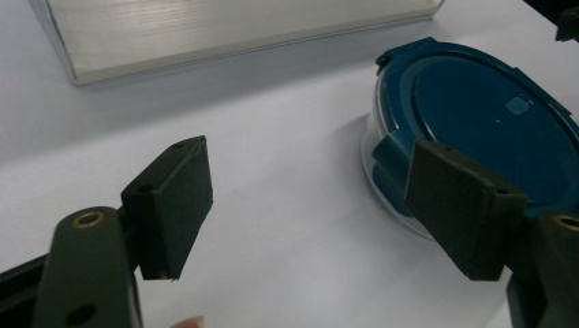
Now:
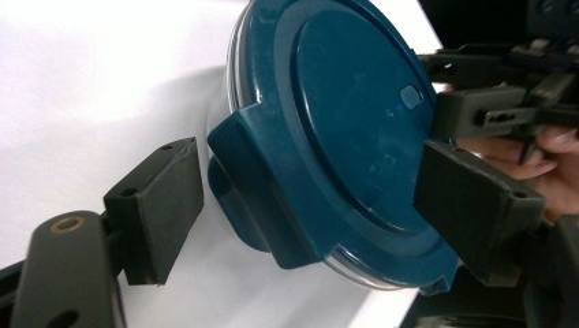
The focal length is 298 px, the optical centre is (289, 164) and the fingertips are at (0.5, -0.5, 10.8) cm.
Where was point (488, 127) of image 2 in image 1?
out of view
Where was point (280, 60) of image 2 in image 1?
[405, 104]
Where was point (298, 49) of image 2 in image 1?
[415, 95]
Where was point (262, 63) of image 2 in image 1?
[395, 108]
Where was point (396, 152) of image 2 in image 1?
[505, 150]
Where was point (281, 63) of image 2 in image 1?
[406, 105]
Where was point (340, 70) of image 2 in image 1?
[448, 101]
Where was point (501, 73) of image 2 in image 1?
out of view
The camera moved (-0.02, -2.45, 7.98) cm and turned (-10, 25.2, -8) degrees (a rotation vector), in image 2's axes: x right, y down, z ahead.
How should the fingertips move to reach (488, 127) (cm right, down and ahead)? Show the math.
In image 1: out of view, so can't triangulate
Depth by eye ≈ 14.3 cm
Right of the camera = (x − centre x) × depth ÷ focal length = (488 − 289) × 14.3 ÷ 298 = 9.5 cm
Down from the camera = (y − centre y) × depth ÷ focal length = (127 − 164) × 14.3 ÷ 298 = -1.8 cm
Offset = (right, down, depth) − fingertips = (9.5, -1.8, 14.3) − (0.5, -0.5, 10.8) = (9.0, -1.3, 3.5) cm
Would closing now pinch that exact spot? no
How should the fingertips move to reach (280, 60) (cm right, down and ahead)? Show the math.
In image 1: (405, 104)
Lens distortion: small
With the camera's turn undone = (405, 104) rotated by (10, -25.2, 8) degrees = (281, 61)
Parallax in x = 281 − 280 = 1 px, too small to triangulate
Depth by eye ≈ 10.5 cm
Right of the camera = (x − centre x) × depth ÷ focal length = (280 − 289) × 10.5 ÷ 298 = -0.3 cm
Down from the camera = (y − centre y) × depth ÷ focal length = (60 − 164) × 10.5 ÷ 298 = -3.7 cm
Offset = (right, down, depth) − fingertips = (-0.3, -3.7, 10.5) − (0.5, -0.5, 10.8) = (-0.8, -3.2, -0.3) cm
Would closing now pinch that exact spot? no
